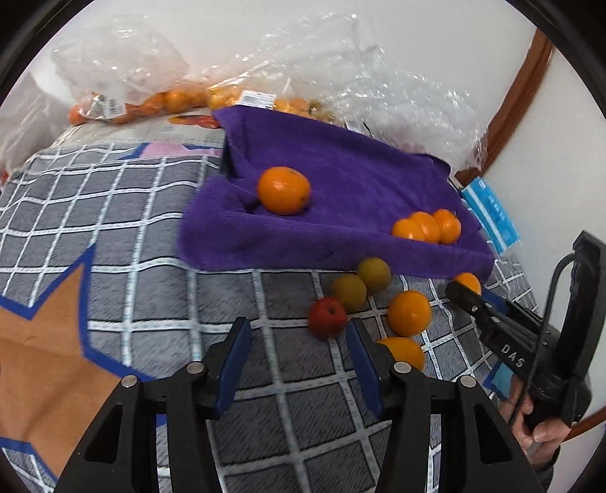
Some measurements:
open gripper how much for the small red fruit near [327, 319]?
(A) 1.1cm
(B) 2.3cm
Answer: B
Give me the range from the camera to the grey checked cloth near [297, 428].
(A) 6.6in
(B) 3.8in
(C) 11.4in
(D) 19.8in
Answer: B
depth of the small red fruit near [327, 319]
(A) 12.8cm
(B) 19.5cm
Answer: A
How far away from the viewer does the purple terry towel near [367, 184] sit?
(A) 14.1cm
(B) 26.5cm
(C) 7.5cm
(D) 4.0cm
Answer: B
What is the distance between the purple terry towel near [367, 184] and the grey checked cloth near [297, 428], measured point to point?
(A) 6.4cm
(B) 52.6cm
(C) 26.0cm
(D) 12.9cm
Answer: C
